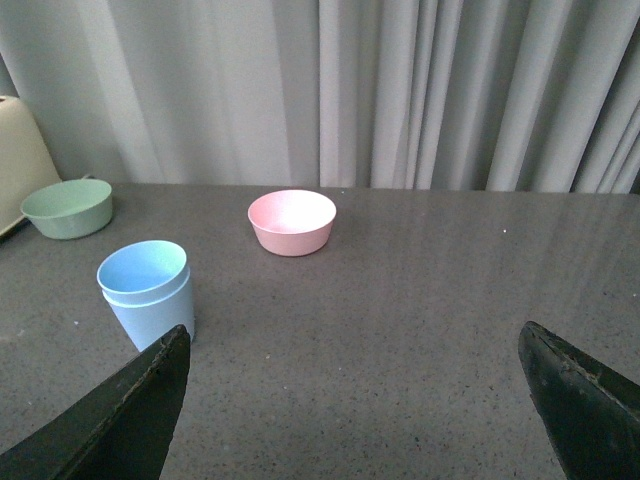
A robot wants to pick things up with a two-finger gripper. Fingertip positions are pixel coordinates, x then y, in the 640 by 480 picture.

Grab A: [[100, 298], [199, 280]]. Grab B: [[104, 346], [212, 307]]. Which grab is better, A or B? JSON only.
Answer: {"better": "A", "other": "slips"}

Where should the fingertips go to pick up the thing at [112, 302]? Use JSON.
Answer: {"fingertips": [[98, 305], [198, 275]]}

